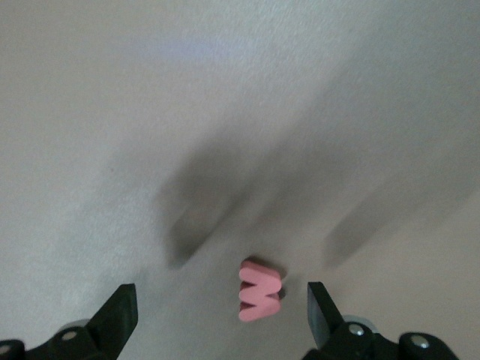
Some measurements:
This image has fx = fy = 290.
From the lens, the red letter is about 165 mm away.
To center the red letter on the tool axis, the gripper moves 21 mm to the right and 2 mm down.
